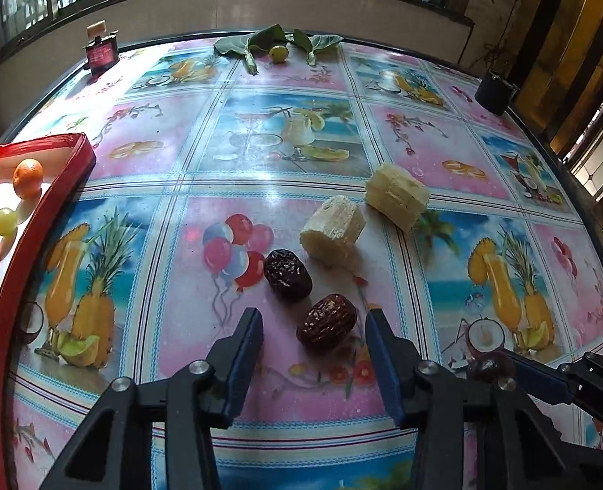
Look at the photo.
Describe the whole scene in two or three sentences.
A table covered with a shiny cloth printed with fruit, drinks and balloons fills most of the view. Two dark wrinkled dates and two pale chunks sit near the middle, with black gripper jaws reaching in from the bottom. A red-rimmed tray holding an orange fruit and a green one is at the left, and a small bottle, some green leaves and a black container are towards the back.
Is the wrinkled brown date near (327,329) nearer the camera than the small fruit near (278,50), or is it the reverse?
wrinkled brown date
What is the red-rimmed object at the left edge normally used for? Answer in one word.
Holding
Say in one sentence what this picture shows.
A black gripper is held over a table with a colourful patterned cover, where two wrinkled dark dates and two pale chunks lie near its jaws.
